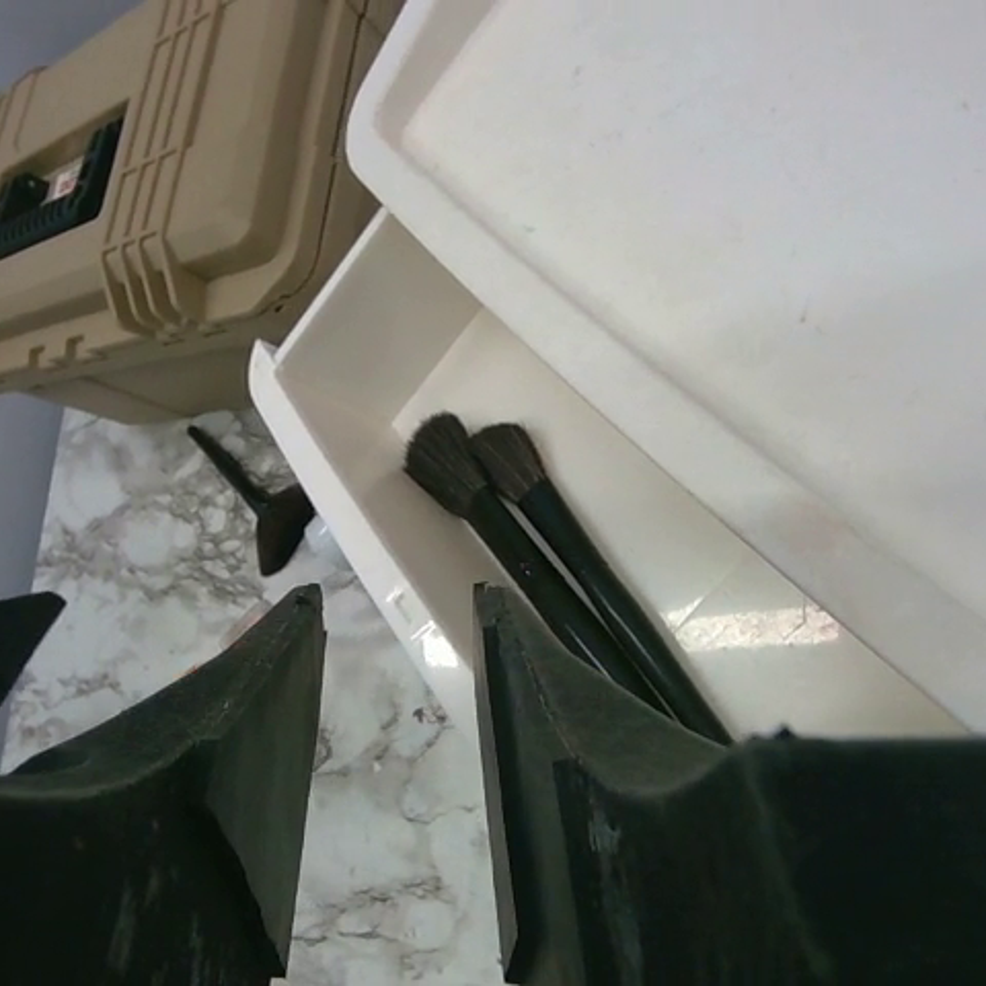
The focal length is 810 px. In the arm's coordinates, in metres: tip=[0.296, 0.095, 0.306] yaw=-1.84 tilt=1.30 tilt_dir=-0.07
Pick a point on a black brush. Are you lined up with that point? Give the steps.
Black brush: pixel (438, 461)
Going straight down, the gripper lands at: (663, 677)
Error right in the picture ≈ -0.071 m
Error up in the picture ≈ 0.086 m
Picture right, in the arm's axes = (cos(yaw), sin(yaw)) = (cos(-1.84), sin(-1.84)) = (-0.266, -0.964)
Picture up, in the arm's axes = (-sin(yaw), cos(yaw)) = (0.964, -0.266)
Move = error right × picture right + error up × picture up = -0.071 × (-0.266, -0.964) + 0.086 × (0.964, -0.266) = (0.102, 0.046) m
Goal = tip + move = (0.296, 0.095) + (0.102, 0.046) = (0.398, 0.141) m
Length of the move = √(0.102² + 0.046²) = 0.112 m
Lined up (within 0.02 m)? 0.112 ≥ 0.02, so no
